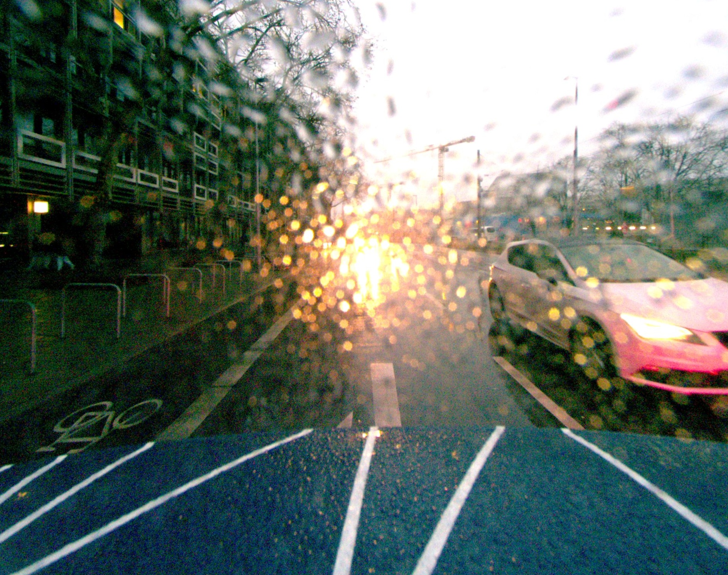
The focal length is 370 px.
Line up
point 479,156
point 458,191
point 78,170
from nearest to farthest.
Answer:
point 78,170 → point 479,156 → point 458,191

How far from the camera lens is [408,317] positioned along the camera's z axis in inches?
297

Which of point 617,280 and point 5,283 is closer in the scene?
point 617,280

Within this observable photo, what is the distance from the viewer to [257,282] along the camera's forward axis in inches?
559

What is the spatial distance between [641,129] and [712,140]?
11.9 m

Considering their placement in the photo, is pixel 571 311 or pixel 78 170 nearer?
pixel 571 311

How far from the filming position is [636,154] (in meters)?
51.2

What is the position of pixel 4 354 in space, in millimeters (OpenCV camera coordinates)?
(-5201, 936, 5763)

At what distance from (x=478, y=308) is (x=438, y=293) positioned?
2213 mm

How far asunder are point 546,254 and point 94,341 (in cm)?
718

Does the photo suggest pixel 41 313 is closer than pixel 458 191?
Yes

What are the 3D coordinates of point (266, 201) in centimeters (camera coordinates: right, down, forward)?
(-1384, -1228, 5247)

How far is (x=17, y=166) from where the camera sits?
1363 centimetres

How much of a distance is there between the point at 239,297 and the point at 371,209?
53656mm

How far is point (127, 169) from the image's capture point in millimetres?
19911

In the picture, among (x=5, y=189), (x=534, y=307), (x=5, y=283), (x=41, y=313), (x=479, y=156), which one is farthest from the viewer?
(x=479, y=156)

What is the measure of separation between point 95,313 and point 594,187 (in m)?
63.7

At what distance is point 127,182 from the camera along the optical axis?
20.0 m

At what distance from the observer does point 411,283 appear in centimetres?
1242

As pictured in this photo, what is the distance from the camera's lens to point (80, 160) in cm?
1809

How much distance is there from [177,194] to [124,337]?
22145 millimetres

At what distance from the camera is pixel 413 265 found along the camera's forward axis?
768 inches

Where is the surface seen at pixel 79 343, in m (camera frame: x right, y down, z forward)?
(-4.59, 0.87, 6.38)
